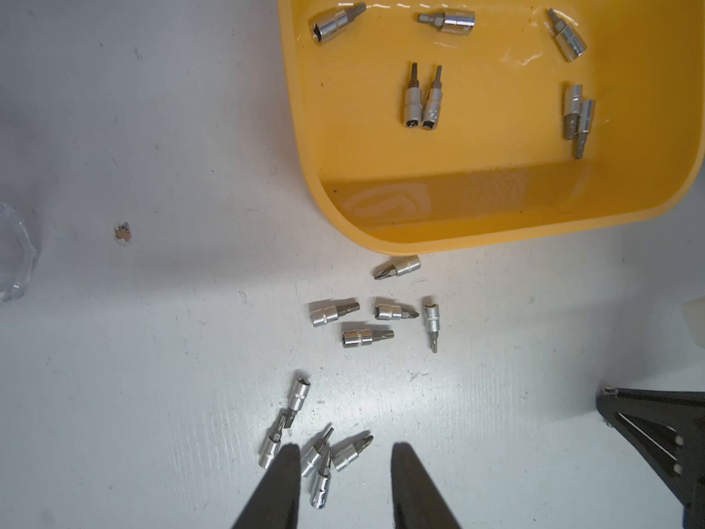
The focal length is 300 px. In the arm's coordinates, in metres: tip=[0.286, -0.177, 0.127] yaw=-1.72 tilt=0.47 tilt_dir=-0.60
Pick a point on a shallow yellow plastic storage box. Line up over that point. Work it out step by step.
Shallow yellow plastic storage box: pixel (484, 180)
Where the gripper would land: (283, 344)
Offset right in the image ≈ 0.150 m
Offset up in the image ≈ 0.110 m
Image right, in the arm's axes = (cos(yaw), sin(yaw)) = (cos(-1.72), sin(-1.72)) = (-0.149, -0.989)
Image up, in the arm's axes = (-sin(yaw), cos(yaw)) = (0.989, -0.149)
Move = offset right × image right + offset up × image up = 0.150 × (-0.149, -0.989) + 0.110 × (0.989, -0.149) = (0.086, -0.165) m
New position = tip + move = (0.286, -0.177) + (0.086, -0.165) = (0.372, -0.342) m
Length of the move = √(0.086² + (-0.165)²) = 0.186 m
Lined up already (within 0.02 m)? 0.186 ≥ 0.02, so no
